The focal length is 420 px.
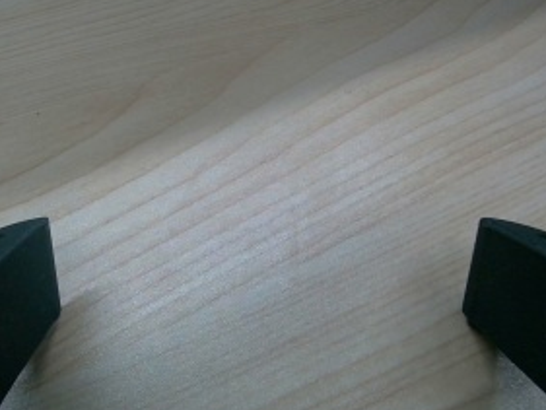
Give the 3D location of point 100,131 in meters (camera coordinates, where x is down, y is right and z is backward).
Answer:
(-0.030, -0.071, -0.165)

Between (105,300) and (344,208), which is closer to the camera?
(105,300)

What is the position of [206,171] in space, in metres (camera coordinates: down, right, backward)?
(-0.013, -0.025, -0.158)

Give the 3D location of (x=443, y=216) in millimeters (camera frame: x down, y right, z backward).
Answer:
(4, 60, -159)

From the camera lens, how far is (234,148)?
0.548 ft

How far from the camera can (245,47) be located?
0.207m

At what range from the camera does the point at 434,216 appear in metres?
0.158

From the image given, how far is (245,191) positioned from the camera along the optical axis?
155 millimetres

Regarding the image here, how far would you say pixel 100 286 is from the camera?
12.7cm

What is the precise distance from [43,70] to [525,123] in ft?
0.704

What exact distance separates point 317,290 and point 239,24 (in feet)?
0.490

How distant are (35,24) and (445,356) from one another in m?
0.231

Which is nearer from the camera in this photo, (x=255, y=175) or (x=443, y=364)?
(x=443, y=364)

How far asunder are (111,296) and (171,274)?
0.020 meters

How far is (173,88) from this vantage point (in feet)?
0.606

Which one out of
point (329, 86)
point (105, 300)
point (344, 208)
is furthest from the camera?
point (329, 86)

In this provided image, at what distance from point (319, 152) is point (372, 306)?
6.4 centimetres

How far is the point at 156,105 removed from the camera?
177 millimetres

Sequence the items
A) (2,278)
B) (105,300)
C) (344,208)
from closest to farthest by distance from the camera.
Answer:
(2,278) → (105,300) → (344,208)

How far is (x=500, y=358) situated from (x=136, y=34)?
0.663ft

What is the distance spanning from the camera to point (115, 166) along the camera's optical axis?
155 millimetres

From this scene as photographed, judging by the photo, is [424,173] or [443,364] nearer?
[443,364]

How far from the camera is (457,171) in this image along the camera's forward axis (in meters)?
0.172
